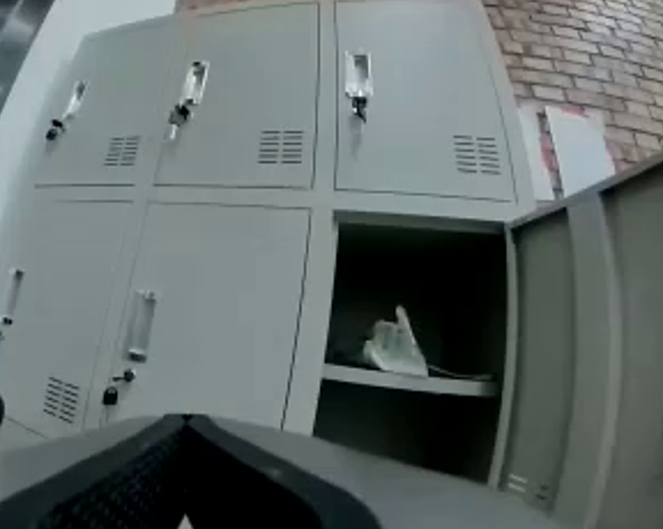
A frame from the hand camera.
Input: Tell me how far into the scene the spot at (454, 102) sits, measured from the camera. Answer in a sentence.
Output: By my estimate, the spot at (454, 102) is 54.0 centimetres from the camera.
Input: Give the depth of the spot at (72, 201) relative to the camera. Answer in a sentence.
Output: The spot at (72, 201) lies at roughly 48.9 centimetres from the camera.
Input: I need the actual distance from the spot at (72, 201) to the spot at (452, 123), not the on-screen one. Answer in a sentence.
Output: The distance from the spot at (72, 201) to the spot at (452, 123) is 64.7 centimetres.
